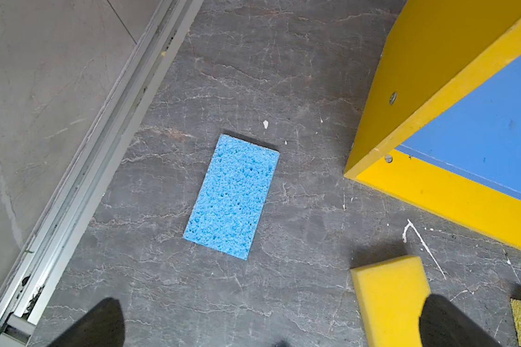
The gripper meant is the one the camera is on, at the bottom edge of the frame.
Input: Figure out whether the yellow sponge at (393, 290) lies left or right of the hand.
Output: right
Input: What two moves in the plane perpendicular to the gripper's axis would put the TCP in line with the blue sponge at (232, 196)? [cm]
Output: left: 4.4 cm / down: 12.6 cm
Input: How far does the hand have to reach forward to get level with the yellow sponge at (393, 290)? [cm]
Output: approximately 15.6 cm
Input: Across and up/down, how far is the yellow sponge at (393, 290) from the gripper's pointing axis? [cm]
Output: right: 12.4 cm / down: 18.1 cm
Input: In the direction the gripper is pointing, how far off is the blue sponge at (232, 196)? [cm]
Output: approximately 23.2 cm
